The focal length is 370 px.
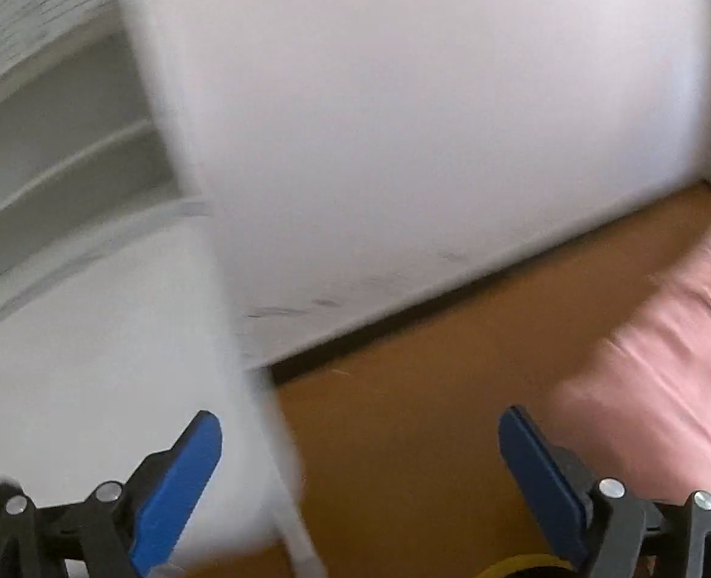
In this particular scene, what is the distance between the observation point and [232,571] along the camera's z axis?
1.989ft

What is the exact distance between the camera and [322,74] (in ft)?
2.03

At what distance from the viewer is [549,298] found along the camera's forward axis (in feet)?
3.53

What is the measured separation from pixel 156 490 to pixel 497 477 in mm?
810

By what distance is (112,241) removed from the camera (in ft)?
1.38

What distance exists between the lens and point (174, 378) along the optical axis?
22.5 centimetres

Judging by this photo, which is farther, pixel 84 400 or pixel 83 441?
pixel 84 400

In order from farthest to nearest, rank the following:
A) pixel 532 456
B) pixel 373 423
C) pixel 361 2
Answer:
pixel 373 423
pixel 361 2
pixel 532 456

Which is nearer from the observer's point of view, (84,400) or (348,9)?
(84,400)

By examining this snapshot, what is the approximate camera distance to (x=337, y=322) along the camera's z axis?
97.6 centimetres

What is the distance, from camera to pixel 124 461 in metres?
0.18

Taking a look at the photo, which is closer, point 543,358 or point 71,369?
point 71,369

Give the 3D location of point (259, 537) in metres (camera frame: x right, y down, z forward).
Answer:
(-0.048, 0.120, 0.147)

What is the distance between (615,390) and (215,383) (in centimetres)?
45.9

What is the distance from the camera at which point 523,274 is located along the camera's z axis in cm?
117.7

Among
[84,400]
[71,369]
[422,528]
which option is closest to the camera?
[84,400]

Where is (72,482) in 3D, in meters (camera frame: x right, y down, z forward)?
(-0.189, 0.123, 0.166)

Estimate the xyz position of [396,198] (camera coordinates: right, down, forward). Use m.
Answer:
(0.095, -0.213, 0.844)

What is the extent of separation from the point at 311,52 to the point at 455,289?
756 millimetres

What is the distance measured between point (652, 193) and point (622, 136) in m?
0.58

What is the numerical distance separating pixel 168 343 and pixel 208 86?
50.8 cm

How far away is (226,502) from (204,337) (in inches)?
4.99

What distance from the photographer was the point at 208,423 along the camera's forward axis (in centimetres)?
10.0
